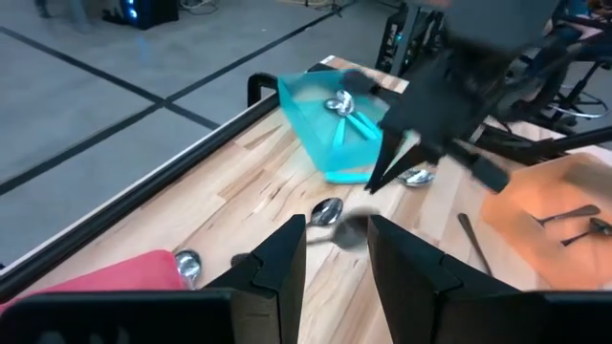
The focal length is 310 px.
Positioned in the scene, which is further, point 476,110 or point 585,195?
point 585,195

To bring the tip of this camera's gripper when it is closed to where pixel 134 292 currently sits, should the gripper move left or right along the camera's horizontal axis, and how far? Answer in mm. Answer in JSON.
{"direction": "left", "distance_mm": 31}

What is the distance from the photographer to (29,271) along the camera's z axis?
352 millimetres

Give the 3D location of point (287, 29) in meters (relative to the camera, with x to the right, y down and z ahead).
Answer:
(-0.229, -1.529, 3.234)

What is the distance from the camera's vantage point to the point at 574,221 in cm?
51.9

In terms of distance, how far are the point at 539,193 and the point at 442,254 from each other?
2.046 ft

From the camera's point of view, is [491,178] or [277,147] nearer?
[491,178]

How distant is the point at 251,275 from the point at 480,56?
0.26 metres

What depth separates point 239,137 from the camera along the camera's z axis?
23.27 inches

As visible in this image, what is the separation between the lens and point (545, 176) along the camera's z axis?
0.56m

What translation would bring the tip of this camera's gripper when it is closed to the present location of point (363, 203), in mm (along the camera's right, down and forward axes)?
(78, 27, 394)

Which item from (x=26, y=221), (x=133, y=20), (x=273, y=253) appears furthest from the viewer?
(x=133, y=20)

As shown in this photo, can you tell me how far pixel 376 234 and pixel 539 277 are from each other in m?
0.48

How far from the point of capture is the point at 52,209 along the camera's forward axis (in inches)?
55.64

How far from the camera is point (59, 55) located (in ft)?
7.92

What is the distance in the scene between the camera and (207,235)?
0.43 meters

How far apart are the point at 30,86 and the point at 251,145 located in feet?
7.84

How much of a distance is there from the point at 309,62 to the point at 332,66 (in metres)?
2.03

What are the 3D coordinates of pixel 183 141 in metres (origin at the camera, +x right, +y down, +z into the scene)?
(-0.746, -0.195, 1.828)

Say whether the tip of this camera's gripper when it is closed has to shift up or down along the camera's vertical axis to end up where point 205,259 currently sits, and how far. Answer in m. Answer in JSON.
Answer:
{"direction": "down", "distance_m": 0.091}

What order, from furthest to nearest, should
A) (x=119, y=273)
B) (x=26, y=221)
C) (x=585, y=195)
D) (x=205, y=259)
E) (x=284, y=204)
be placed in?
(x=26, y=221) > (x=585, y=195) > (x=284, y=204) > (x=205, y=259) > (x=119, y=273)

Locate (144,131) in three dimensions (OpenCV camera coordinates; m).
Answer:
(-0.995, -0.264, 1.865)

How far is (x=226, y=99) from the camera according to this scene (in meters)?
2.19

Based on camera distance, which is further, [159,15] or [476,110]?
[159,15]

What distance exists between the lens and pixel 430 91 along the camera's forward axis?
0.869 ft

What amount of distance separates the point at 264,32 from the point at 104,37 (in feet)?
4.70

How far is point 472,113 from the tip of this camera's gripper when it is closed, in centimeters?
19.3
